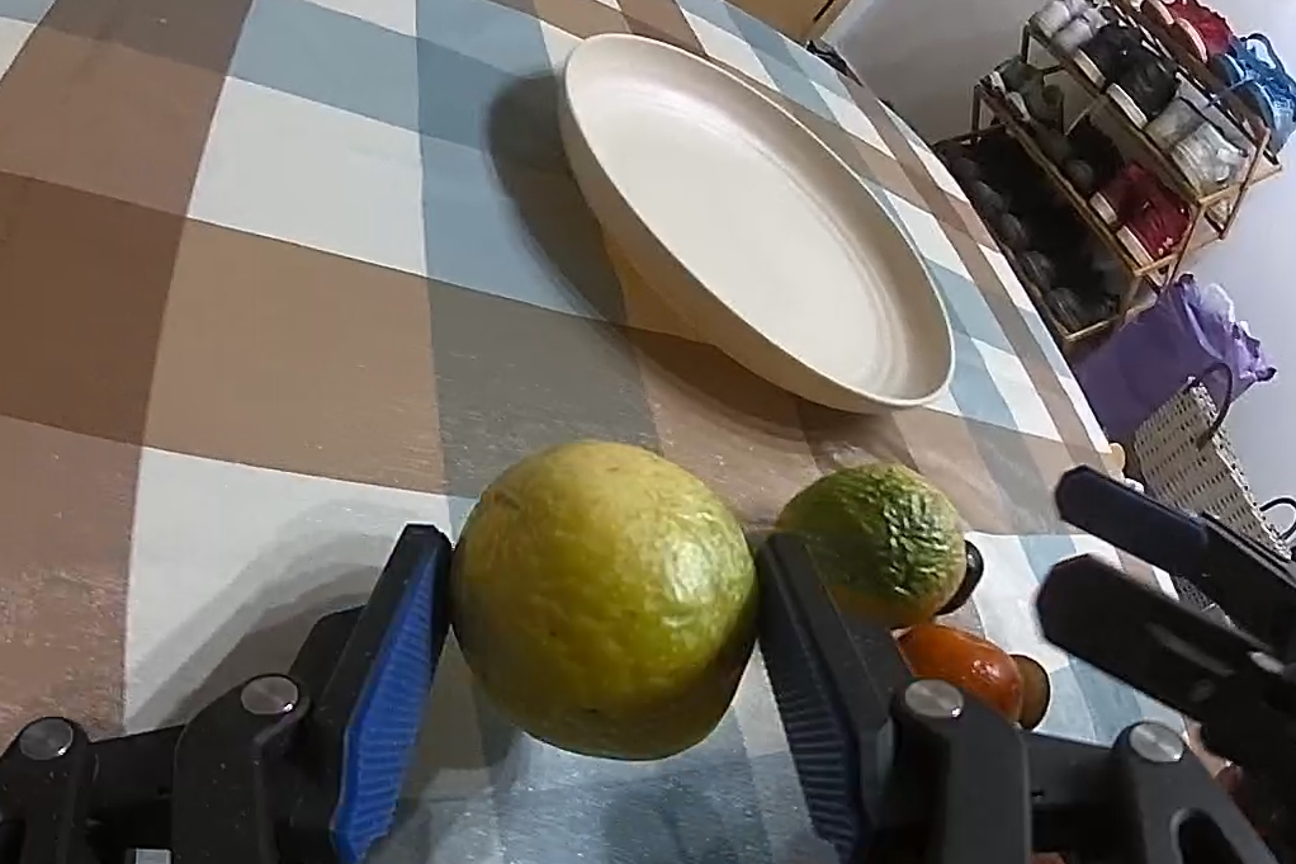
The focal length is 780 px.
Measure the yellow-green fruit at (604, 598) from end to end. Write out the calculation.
True size: about 4.5 cm
Edge pixels: (452, 582), (754, 615)
Apparent size = sqrt((754 - 452)^2 + (615 - 582)^2) = 304 px
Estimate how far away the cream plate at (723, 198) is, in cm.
30.5
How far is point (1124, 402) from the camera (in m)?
1.297
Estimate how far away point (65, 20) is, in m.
0.182
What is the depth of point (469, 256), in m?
0.220
